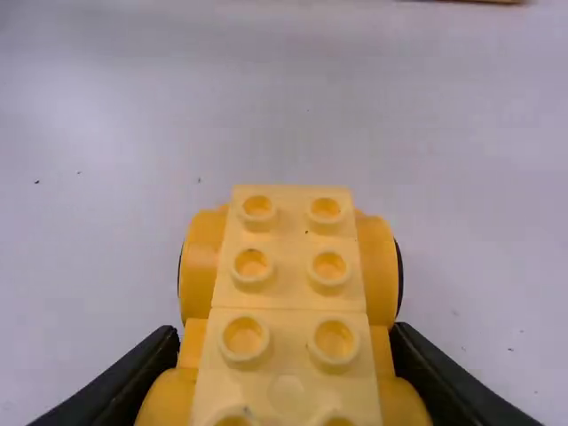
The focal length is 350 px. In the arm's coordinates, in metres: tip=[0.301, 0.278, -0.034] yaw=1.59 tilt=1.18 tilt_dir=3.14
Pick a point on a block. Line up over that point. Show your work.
Block: at (280, 367)
Spot straight below the gripper: (287, 344)
Offset right in the picture ≈ -0.002 m
Offset up in the picture ≈ -0.017 m
Picture right, in the arm's axes = (cos(yaw), sin(yaw)) = (cos(1.59), sin(1.59)) = (-0.019, 1.000)
Picture up, in the arm's axes = (-sin(yaw), cos(yaw)) = (-1.000, -0.019)
Move = offset right × picture right + offset up × picture up = -0.002 × (-0.019, 1.000) + (-0.017) × (-1.000, -0.019) = (0.017, -0.002) m
New position = tip + move = (0.301, 0.278) + (0.017, -0.002) = (0.318, 0.276) m
Length of the move = √(0.017² + (-0.002)²) = 0.017 m
Already lined up (within 0.02 m)? 0.017 < 0.02, so yes
